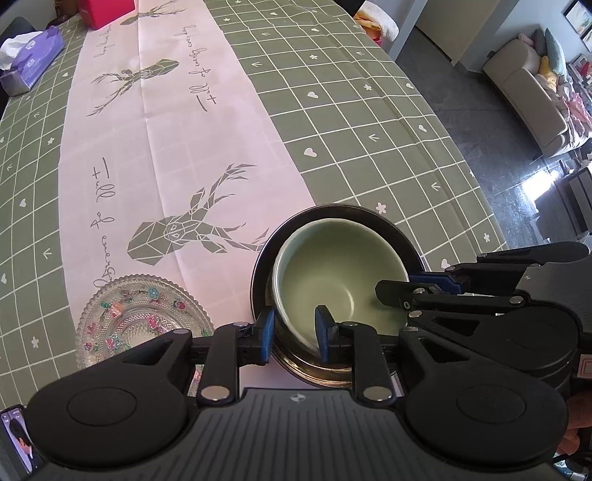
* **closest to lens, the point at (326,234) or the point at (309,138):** the point at (326,234)
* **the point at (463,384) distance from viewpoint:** 5.5 centimetres
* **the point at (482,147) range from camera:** 146.9 centimetres
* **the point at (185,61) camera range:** 33.8 centimetres
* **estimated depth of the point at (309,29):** 41.1 centimetres
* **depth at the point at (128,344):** 21.2 centimetres
